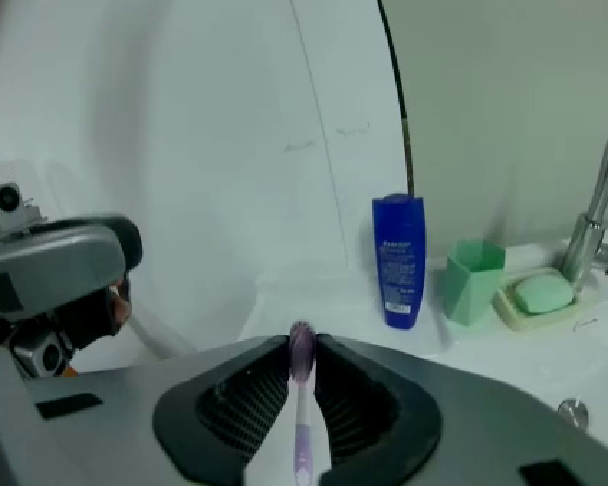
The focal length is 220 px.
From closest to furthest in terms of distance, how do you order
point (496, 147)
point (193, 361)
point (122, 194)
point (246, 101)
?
point (193, 361), point (246, 101), point (496, 147), point (122, 194)

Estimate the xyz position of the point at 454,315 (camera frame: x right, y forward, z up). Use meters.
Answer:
(0.184, 0.231, -0.091)

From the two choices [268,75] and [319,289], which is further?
[319,289]

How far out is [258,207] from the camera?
13.13 inches

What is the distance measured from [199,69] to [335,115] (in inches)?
8.45

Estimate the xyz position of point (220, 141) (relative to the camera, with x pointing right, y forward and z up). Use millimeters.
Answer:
(-126, 293, 151)

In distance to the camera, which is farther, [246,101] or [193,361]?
[246,101]

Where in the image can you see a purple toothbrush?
(299, 413)

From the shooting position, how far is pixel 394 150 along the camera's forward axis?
9.34 inches

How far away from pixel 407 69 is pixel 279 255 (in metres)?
0.391

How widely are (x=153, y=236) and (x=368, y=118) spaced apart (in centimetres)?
51.5

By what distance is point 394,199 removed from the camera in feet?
0.670

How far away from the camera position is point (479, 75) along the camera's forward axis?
25.0cm

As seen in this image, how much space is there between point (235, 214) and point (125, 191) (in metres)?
0.315

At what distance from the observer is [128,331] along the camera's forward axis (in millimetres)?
720

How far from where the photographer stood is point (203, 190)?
0.348 meters

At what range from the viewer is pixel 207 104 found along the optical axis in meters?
0.267

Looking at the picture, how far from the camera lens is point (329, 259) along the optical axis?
0.344 m
